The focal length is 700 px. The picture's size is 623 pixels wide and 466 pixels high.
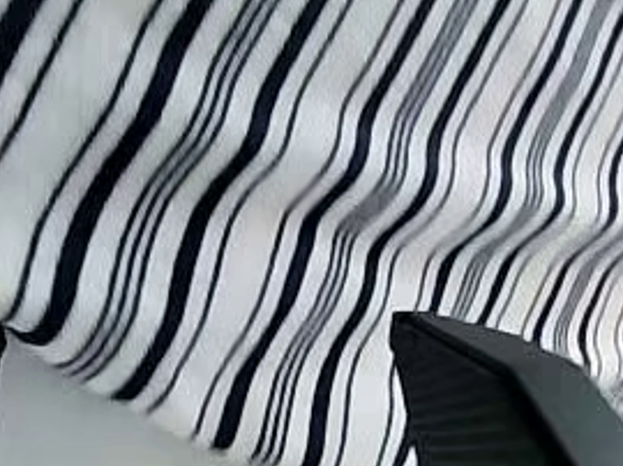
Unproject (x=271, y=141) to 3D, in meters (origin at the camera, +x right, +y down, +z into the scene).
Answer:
(-0.007, -0.015, 0.116)

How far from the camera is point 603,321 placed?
0.215m

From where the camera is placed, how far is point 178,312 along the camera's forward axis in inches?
4.43

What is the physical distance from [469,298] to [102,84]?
105 millimetres

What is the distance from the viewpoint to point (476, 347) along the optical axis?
79 millimetres

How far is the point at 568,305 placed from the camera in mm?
201

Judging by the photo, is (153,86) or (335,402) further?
(335,402)

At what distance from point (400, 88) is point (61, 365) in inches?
3.12

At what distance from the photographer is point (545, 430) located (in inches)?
2.59

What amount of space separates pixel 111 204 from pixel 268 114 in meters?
0.030

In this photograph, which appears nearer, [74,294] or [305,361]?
[74,294]

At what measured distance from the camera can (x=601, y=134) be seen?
0.190m

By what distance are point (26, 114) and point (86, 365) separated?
0.040m

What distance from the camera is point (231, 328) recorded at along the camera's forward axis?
12.1 cm

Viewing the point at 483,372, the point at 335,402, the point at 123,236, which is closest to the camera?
the point at 483,372

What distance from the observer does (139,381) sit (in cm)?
11.3

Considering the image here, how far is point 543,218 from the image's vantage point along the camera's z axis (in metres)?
0.179

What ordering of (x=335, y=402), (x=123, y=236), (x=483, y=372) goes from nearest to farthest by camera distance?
(x=483, y=372), (x=123, y=236), (x=335, y=402)

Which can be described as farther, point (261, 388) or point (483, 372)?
point (261, 388)

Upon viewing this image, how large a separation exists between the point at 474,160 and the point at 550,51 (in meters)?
0.032

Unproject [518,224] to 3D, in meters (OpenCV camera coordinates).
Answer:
(0.047, -0.001, 0.173)

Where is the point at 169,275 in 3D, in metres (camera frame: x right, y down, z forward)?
(-0.023, 0.007, 0.111)
